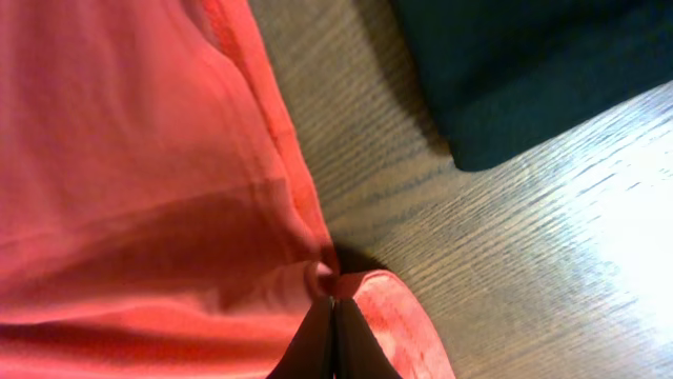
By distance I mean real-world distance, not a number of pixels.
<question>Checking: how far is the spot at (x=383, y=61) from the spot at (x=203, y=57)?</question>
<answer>Approx. 62 millimetres</answer>
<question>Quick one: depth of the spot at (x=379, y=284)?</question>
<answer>Approx. 130 millimetres</answer>
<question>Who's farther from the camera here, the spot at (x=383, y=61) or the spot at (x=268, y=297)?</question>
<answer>The spot at (x=268, y=297)</answer>
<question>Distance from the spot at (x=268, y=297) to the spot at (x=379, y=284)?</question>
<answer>Approx. 44 millimetres</answer>
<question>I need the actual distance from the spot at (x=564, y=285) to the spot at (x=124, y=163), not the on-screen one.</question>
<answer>Approx. 176 millimetres</answer>
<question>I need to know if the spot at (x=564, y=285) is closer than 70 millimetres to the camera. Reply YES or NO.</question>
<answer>NO</answer>
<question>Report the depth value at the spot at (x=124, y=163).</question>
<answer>Approx. 136 millimetres</answer>
